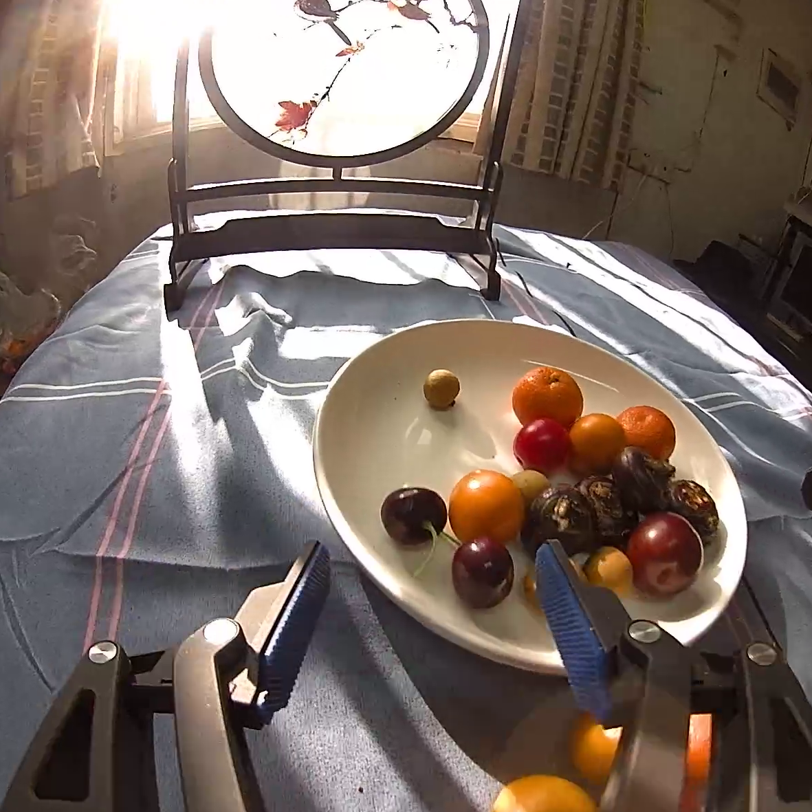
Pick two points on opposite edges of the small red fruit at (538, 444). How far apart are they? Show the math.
Real size ~ 3.2 cm
Opposite edges: (515, 437), (570, 454)
Size in pixels = sqrt((570 - 515)**2 + (454 - 437)**2) = 58 px
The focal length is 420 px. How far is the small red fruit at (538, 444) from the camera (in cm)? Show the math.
Distance = focal length * real size / size in pixels = 420 * 3.2 / 58 = 23.2 cm
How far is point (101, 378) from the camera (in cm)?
24.6
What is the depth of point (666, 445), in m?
0.236
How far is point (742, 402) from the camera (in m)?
0.347
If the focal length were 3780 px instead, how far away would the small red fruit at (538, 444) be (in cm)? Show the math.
Distance = focal length * real size / size in pixels = 3780 * 3.2 / 58 = 208.6 cm
